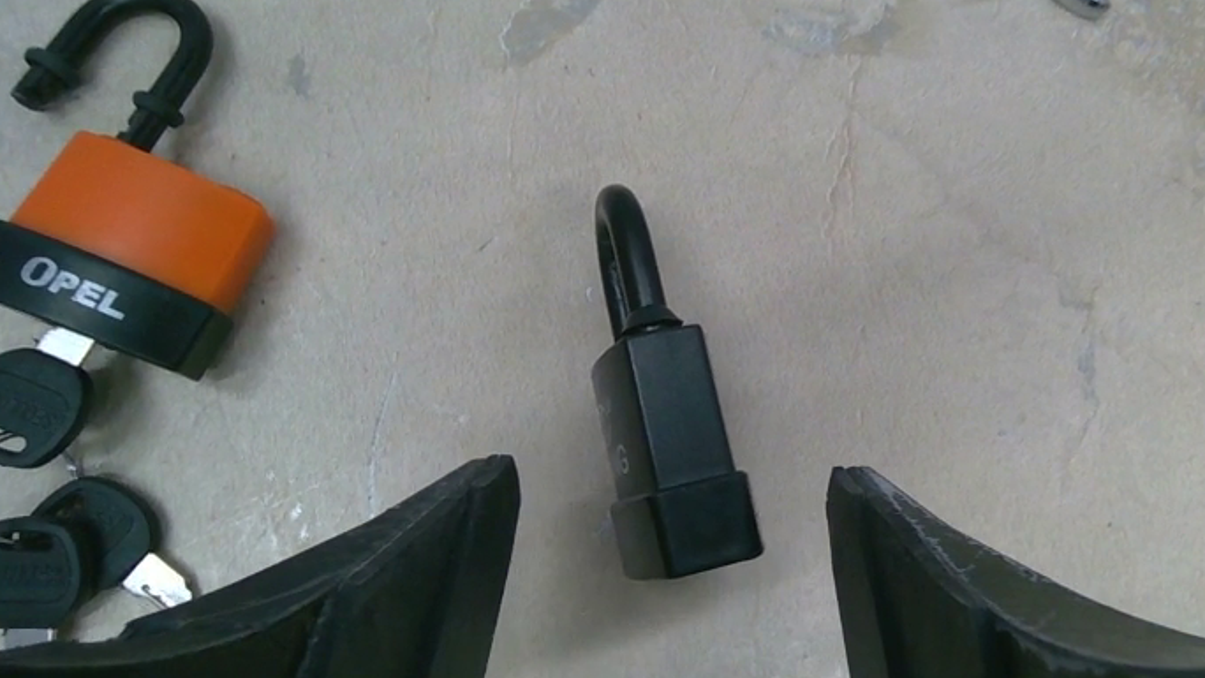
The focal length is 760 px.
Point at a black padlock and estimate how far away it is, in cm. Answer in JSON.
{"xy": [680, 509], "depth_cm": 14.1}
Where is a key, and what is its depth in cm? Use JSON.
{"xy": [90, 504], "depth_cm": 16.4}
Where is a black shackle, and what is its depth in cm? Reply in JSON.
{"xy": [640, 314], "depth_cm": 15.4}
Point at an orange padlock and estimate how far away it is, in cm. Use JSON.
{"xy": [120, 257], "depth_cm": 15.7}
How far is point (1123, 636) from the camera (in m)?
0.07
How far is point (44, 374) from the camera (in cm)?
15.6
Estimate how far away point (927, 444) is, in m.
0.22
